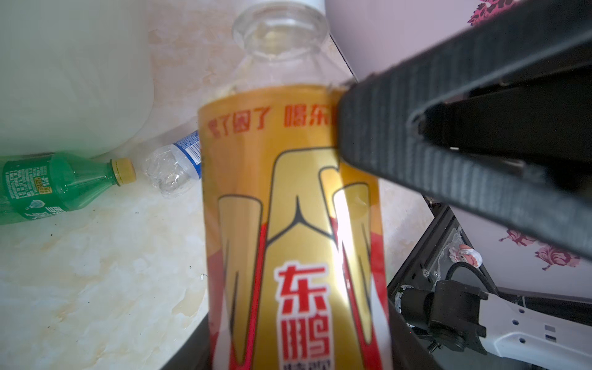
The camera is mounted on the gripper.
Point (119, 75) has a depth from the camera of 206 mm.
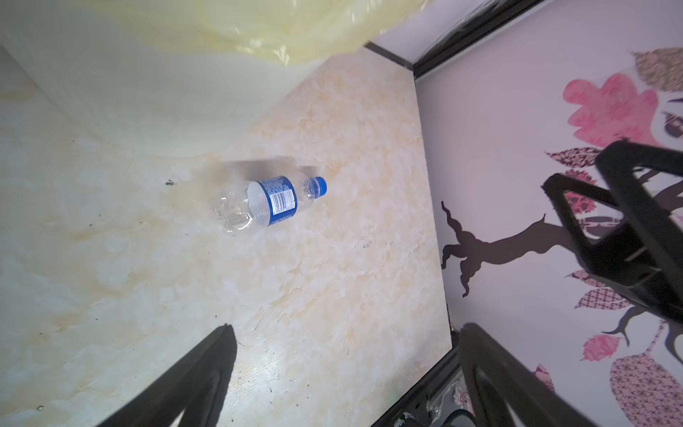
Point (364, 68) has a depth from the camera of 532 mm.
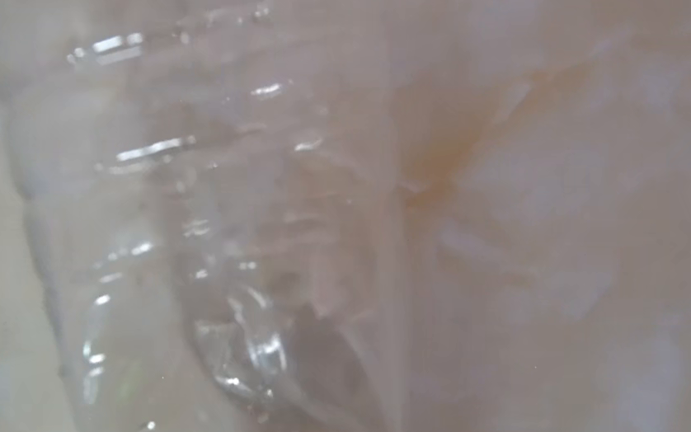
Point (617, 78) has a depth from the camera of 106 mm.
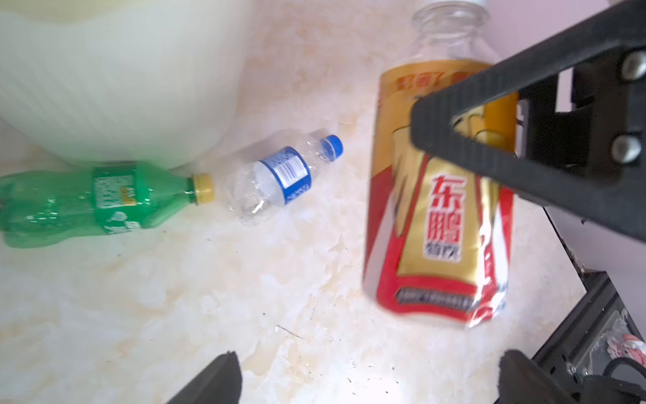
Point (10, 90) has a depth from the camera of 217 mm.
